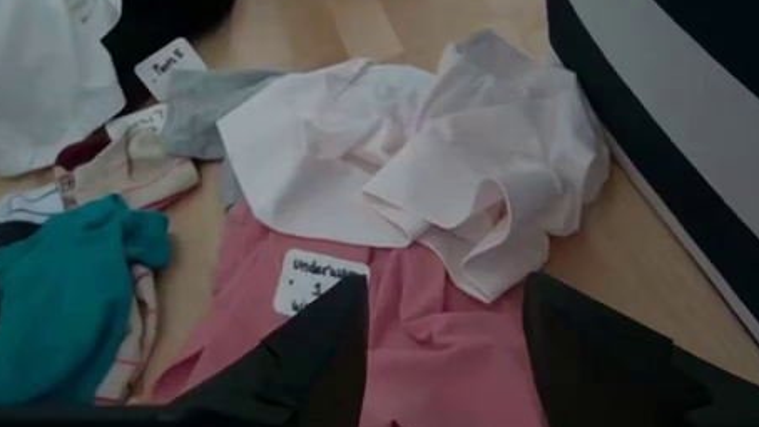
For the gripper to distance itself from the cloth at (392, 154), does it need to move left or right?
Answer: right
If the gripper heads right from where it is now, is it moving toward the pink garment at (450, 384)? (Y/N)
Answer: Y
To get to the cloth at (392, 154), what vertical direction in the photo does the pink garment at (450, 384) need to move in?
Answer: up
